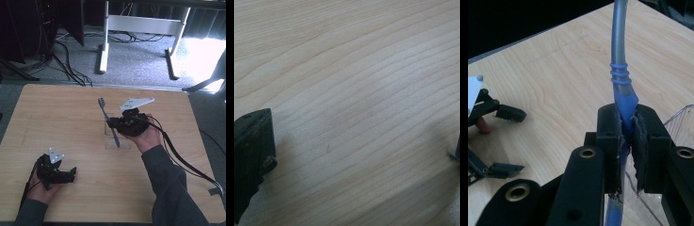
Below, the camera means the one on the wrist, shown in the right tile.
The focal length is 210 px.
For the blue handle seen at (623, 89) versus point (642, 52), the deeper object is point (642, 52).
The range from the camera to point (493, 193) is 0.283 meters.
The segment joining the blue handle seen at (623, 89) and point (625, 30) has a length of 0.411 meters.
